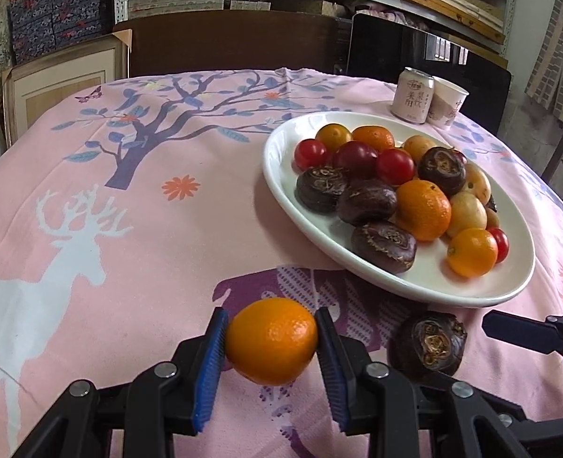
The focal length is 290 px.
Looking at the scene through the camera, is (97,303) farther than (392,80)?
No

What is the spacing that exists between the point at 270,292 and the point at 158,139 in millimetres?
226

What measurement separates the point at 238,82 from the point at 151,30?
0.767 meters

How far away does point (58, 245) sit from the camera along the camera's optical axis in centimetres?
16.4

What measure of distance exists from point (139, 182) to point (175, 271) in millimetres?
110

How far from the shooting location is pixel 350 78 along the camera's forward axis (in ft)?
1.901

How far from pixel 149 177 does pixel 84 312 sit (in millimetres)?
141

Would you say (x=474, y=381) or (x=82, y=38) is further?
(x=82, y=38)

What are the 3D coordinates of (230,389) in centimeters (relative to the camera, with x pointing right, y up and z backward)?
(-2.4, -7.7, -12.2)

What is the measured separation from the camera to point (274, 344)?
95mm

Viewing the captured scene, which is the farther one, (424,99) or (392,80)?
(392,80)

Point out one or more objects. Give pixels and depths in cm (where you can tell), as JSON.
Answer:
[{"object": "pink counter cloth", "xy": [85, 311], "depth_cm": 13.6}, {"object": "squat dark water chestnut", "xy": [428, 344]}]

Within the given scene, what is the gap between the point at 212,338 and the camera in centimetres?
9.3

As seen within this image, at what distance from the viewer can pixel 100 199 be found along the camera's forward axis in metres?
0.207

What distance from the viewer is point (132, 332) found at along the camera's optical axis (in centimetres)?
13.4

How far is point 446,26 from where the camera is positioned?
38.45 inches

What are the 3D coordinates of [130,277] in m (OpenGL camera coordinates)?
(-0.093, -0.029, -0.159)

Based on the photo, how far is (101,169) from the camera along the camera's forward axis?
0.241 m
